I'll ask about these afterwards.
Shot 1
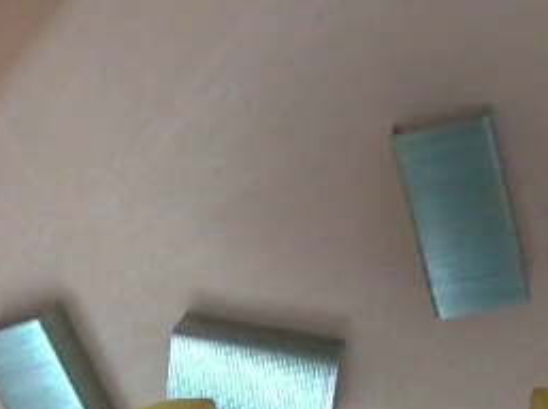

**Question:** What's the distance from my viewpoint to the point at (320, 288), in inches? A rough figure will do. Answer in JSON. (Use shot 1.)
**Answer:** {"answer_in": 5}

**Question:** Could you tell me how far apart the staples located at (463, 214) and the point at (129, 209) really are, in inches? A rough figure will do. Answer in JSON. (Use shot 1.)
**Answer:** {"answer_in": 2}

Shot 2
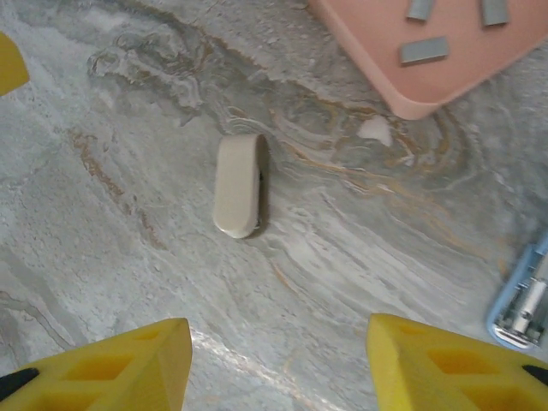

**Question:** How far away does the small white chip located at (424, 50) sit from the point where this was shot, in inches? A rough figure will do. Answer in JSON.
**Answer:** {"answer_in": 8}

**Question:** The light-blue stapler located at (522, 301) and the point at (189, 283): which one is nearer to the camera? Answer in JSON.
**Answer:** {"answer": "light-blue stapler located at (522, 301)"}

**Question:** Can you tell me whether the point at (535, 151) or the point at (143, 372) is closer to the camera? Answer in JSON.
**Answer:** {"answer": "point at (143, 372)"}

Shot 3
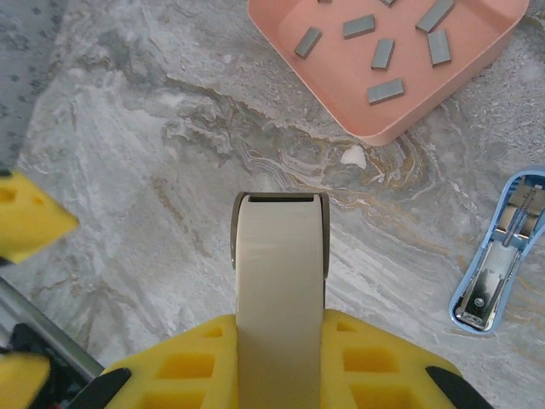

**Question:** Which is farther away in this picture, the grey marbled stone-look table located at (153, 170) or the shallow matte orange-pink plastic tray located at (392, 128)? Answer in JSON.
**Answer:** {"answer": "grey marbled stone-look table"}

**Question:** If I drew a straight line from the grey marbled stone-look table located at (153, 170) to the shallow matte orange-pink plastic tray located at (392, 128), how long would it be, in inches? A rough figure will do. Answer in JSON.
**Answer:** {"answer_in": 10}

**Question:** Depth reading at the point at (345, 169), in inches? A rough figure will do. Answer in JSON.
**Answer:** {"answer_in": 11}

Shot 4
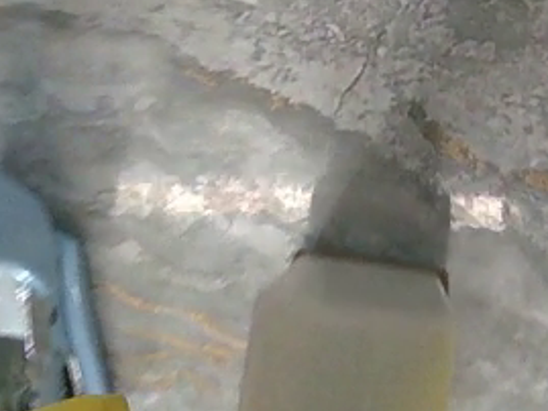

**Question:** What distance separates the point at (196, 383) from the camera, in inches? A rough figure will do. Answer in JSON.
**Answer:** {"answer_in": 7}

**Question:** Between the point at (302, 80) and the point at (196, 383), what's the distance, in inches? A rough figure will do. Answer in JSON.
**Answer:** {"answer_in": 3}

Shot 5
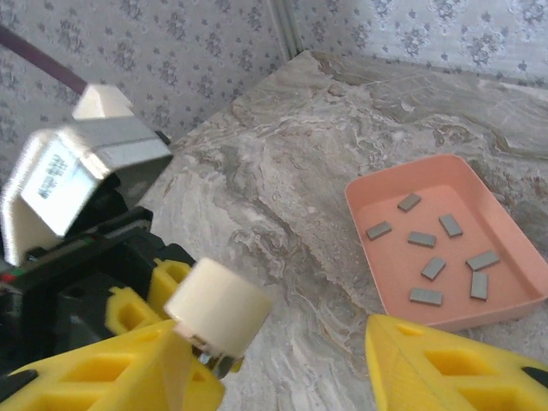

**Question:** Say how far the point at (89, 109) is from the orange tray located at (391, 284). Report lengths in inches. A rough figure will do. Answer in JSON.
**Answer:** {"answer_in": 12}

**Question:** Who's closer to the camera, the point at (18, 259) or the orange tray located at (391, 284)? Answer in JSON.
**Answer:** {"answer": "point at (18, 259)"}

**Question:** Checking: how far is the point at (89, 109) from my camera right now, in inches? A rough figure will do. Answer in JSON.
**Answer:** {"answer_in": 6}

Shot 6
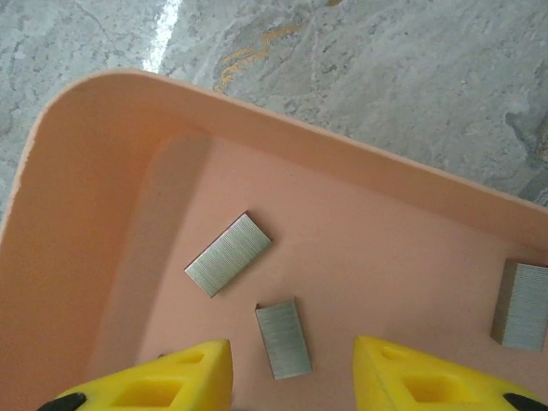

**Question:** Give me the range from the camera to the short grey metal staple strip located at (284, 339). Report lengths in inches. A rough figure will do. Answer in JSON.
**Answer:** {"answer_in": 5}

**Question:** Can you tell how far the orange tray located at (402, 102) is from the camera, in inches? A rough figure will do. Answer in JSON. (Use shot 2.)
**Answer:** {"answer_in": 7}

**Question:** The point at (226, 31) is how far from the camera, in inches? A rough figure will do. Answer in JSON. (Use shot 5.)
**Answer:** {"answer_in": 28}

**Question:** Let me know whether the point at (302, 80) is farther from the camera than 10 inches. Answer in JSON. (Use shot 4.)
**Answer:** {"answer": false}

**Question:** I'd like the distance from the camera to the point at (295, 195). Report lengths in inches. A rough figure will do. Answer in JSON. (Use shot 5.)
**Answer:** {"answer_in": 18}

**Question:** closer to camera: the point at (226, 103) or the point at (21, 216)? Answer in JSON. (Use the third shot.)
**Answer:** {"answer": "point at (21, 216)"}

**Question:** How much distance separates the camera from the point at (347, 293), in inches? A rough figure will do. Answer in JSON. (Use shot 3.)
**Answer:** {"answer_in": 10}

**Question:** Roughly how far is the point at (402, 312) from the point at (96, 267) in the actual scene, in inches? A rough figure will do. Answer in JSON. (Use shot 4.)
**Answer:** {"answer_in": 3}

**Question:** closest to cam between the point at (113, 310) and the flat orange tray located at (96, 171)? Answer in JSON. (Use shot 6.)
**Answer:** {"answer": "flat orange tray located at (96, 171)"}

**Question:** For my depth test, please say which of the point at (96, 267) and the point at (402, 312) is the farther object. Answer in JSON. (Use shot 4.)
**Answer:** {"answer": "point at (96, 267)"}

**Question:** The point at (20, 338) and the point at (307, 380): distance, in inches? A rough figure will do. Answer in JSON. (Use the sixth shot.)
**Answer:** {"answer_in": 3}

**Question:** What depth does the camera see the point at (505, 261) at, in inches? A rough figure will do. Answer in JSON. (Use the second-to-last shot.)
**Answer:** {"answer_in": 12}

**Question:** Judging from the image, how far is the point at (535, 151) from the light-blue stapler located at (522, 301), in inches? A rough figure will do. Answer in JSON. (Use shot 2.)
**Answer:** {"answer_in": 3}

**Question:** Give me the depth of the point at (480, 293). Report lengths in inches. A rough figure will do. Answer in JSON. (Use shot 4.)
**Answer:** {"answer_in": 6}

